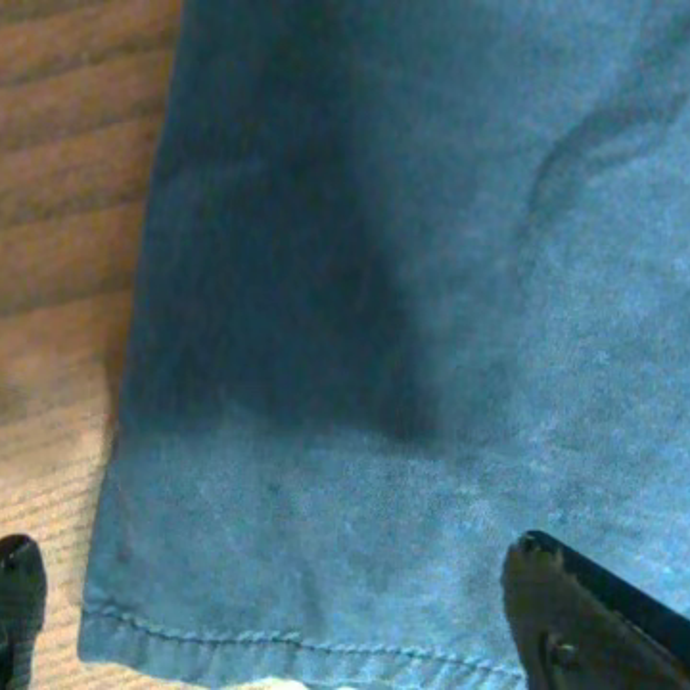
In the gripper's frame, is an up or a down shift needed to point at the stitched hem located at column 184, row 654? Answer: down
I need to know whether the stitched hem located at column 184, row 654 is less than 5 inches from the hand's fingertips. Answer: yes
